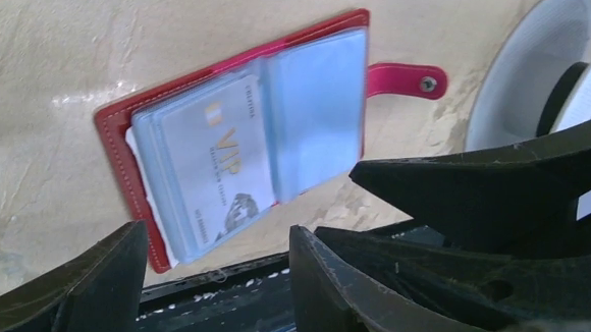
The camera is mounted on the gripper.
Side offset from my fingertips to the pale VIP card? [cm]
Left by 0.5 cm.
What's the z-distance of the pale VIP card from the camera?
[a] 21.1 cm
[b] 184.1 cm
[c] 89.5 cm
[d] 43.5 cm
a
